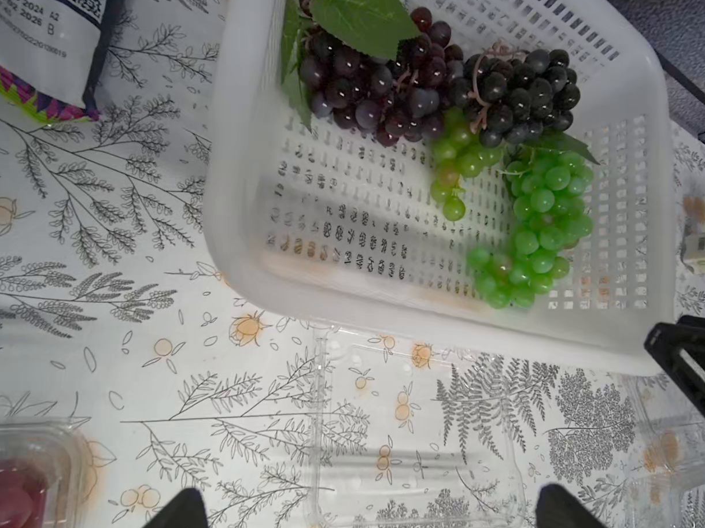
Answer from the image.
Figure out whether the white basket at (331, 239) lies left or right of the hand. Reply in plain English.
The white basket at (331, 239) lies to the gripper's left.
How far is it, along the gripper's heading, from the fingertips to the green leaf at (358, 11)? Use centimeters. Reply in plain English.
Measured along the approach axis, the fingertips are short of the green leaf at (358, 11) by 22.6 centimeters.
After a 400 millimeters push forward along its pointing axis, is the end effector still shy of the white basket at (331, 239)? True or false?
False
